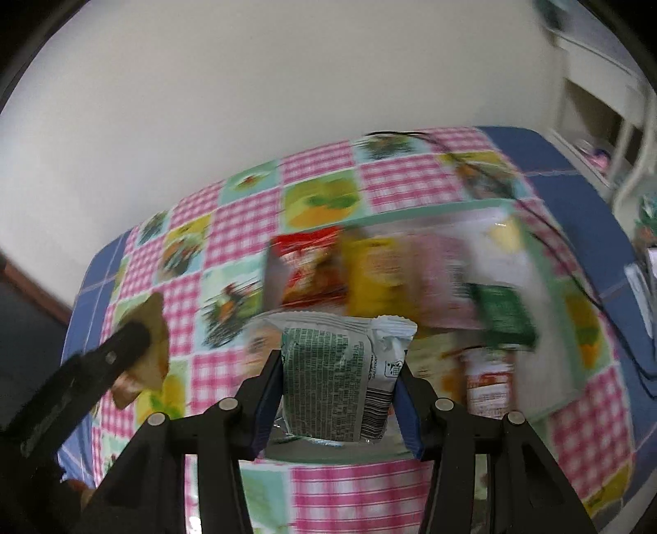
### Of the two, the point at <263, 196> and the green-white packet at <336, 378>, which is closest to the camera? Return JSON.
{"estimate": "green-white packet at <336, 378>"}

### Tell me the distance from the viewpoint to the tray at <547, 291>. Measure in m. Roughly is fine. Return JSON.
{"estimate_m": 0.18}

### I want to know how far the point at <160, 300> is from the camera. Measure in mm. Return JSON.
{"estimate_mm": 123}

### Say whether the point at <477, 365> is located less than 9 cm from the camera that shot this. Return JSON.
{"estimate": false}

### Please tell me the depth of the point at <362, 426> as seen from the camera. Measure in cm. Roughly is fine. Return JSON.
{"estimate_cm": 10}

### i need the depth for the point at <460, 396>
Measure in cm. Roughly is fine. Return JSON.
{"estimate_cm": 16}

